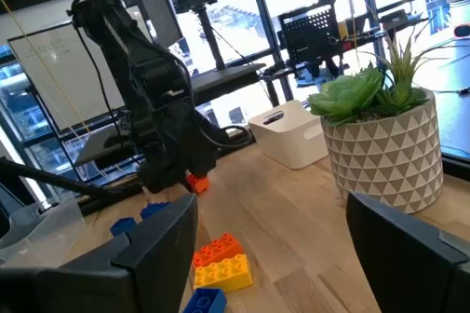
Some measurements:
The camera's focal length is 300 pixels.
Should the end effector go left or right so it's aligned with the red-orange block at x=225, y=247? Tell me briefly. Confirmed: left.
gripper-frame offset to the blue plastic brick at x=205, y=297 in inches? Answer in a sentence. The blue plastic brick at x=205, y=297 is 2.1 inches left, 7.7 inches down and 5.7 inches forward.
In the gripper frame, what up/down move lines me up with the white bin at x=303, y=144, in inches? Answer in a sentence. For the arm to point straight at the white bin at x=303, y=144, its up/down shift in the tool frame is 4.8 inches down.
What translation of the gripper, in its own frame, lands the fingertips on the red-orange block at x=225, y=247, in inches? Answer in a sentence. In the end effector's own frame, reaching the red-orange block at x=225, y=247 takes a move of 1.5 inches left, 7.5 inches down and 8.8 inches forward.
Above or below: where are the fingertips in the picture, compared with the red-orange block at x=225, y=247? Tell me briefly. The fingertips appear above the red-orange block at x=225, y=247 in the picture.
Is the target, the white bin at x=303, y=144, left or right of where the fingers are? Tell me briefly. Hmm, right.
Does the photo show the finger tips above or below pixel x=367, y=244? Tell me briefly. The finger tips appear above pixel x=367, y=244 in the photo.
